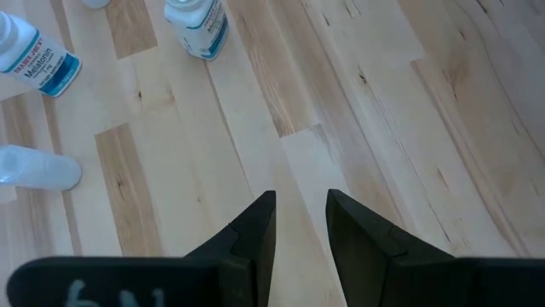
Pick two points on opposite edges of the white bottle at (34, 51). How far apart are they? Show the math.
True span ≈ 4.6 cm
Opposite edges: (20, 80), (42, 35)
Span in the image = √((42 - 20)² + (80 - 35)²) = 50 px
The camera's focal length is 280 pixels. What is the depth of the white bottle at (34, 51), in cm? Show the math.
Depth = focal length · true span / span in the image = 280 · 4.6 / 50 = 25.8 cm
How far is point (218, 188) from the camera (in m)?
0.263
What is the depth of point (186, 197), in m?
0.262
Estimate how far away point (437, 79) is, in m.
0.277
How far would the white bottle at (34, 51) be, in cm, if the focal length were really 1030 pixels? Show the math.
Depth = focal length · true span / span in the image = 1030 · 4.6 / 50 = 94.8 cm
